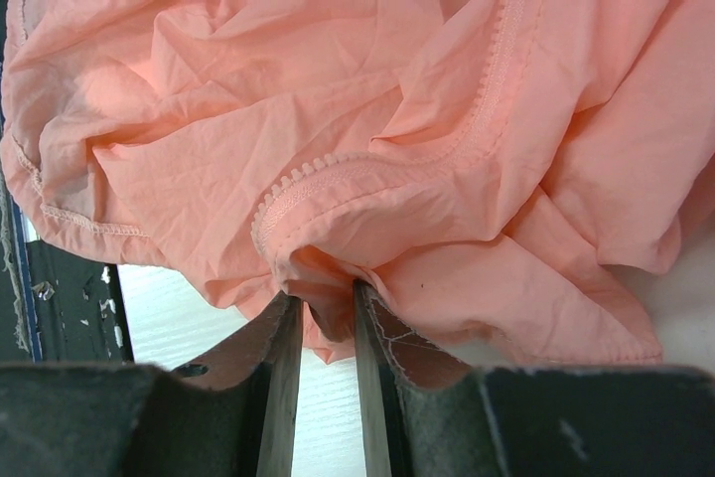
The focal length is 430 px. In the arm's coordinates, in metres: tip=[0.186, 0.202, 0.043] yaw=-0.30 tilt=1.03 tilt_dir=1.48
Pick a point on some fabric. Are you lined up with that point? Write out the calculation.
Fabric: pixel (458, 151)
Where the gripper would land if it went straight down: (326, 288)
Gap right in the image: about 0.046 m
Gap up in the image: about 0.042 m
Image right, in the arm's axes = (cos(yaw), sin(yaw)) = (cos(-0.30), sin(-0.30)) = (0.955, -0.296)
Image up, in the arm's axes = (-sin(yaw), cos(yaw)) = (0.296, 0.955)
Move = gap right * image right + gap up * image up = 0.046 * (0.955, -0.296) + 0.042 * (0.296, 0.955) = (0.056, 0.026) m
New position = tip + move = (0.186, 0.202) + (0.056, 0.026) = (0.242, 0.228) m
Length of the move = sqrt(0.056^2 + 0.026^2) = 0.062 m
Lined up (within 0.02 m)? 0.062 >= 0.02, so no
